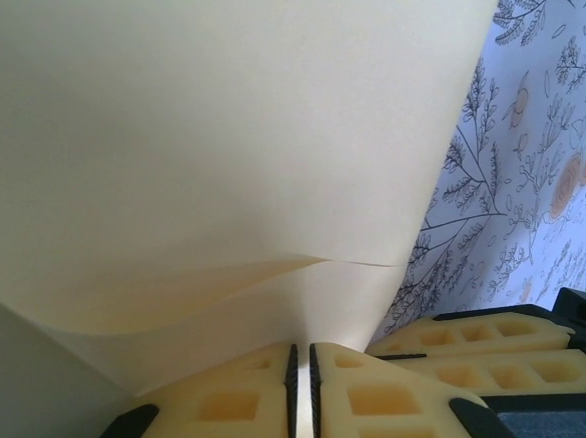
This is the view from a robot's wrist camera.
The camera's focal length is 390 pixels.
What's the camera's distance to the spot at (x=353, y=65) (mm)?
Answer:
76 mm
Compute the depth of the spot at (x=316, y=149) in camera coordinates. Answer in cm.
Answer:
7.7 cm
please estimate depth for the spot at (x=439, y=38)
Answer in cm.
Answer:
9.1 cm
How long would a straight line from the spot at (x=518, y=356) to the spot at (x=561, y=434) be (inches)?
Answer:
0.9 in
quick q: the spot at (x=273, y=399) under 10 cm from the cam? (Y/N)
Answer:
Y
